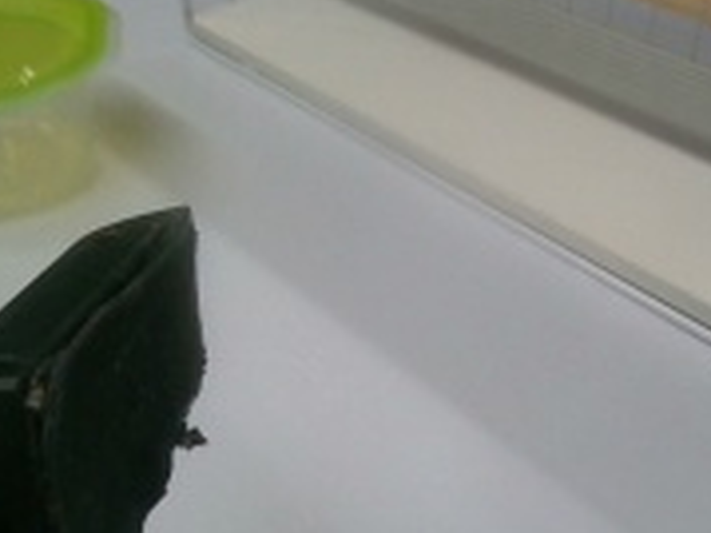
Identify whichever of the point at (5, 137) and the point at (653, 503) lies farther from the camera. -> The point at (5, 137) is further.
Identify whichever of the point at (490, 363) and the point at (585, 145) lies farther from the camera. -> The point at (585, 145) is further.
Identify whichever of the point at (284, 411) and the point at (454, 256) lies farther from the camera. -> The point at (454, 256) is further.
Say the depth of the point at (637, 248). -> Roughly 311 millimeters.
How far off is the point at (490, 363) from the point at (585, 145)? -> Roughly 124 millimeters in a straight line.
